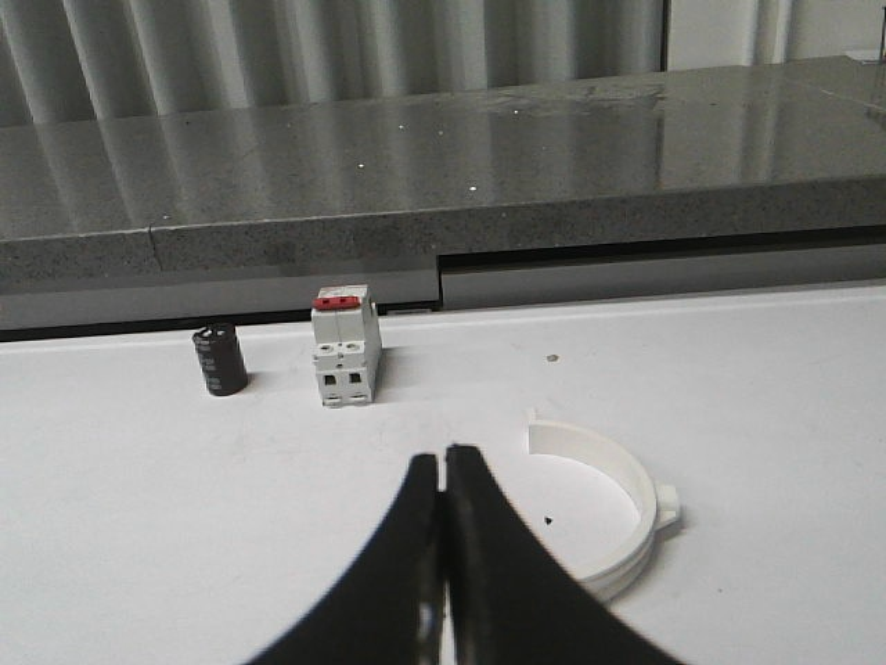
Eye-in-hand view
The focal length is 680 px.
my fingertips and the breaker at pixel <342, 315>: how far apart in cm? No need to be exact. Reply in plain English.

35 cm away.

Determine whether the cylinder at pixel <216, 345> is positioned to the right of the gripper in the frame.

no

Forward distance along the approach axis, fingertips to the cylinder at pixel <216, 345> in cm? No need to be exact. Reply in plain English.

That'd be 35 cm.

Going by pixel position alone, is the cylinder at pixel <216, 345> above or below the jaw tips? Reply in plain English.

In the image, the cylinder at pixel <216, 345> is above the jaw tips.

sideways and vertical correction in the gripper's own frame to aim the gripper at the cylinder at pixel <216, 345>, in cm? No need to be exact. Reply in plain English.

Go 16 cm to the left and 12 cm down.

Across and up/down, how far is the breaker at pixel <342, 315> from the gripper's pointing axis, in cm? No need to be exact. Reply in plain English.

The in-plane displacement from the gripper axis to the breaker at pixel <342, 315> amounts to 7 cm to the left and 9 cm down.

